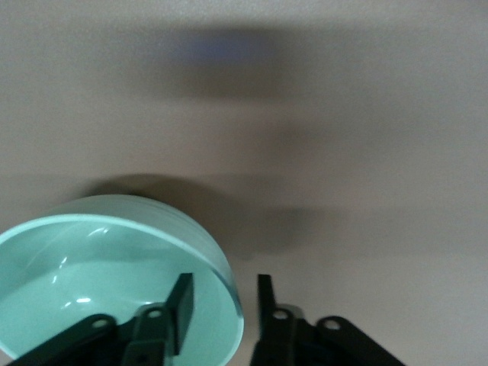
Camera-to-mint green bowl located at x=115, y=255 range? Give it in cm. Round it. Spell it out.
Eighteen centimetres

